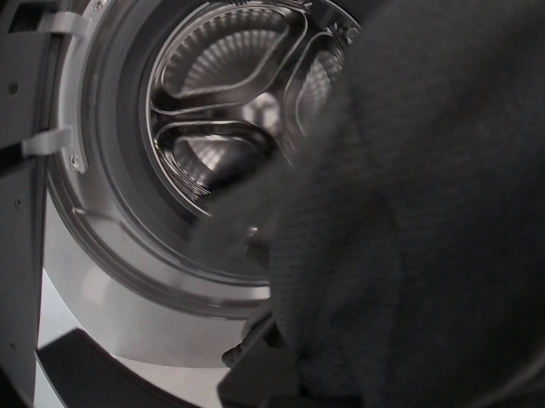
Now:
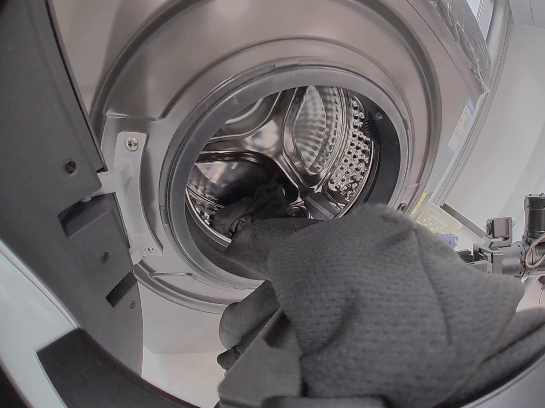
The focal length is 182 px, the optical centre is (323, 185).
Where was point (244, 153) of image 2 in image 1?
[240, 129]
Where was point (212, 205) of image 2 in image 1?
[200, 190]
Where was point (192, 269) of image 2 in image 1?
[116, 209]
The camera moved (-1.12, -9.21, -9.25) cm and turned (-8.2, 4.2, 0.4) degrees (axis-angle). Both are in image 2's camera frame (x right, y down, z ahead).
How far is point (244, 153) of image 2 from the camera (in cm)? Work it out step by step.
Same point in image 1: (240, 129)
Lens distortion: too large to triangulate
Depth by eye: about 42.1 cm
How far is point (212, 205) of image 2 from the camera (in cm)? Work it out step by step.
Same point in image 1: (200, 190)
Lens distortion: too large to triangulate
Depth by eye: about 44.3 cm
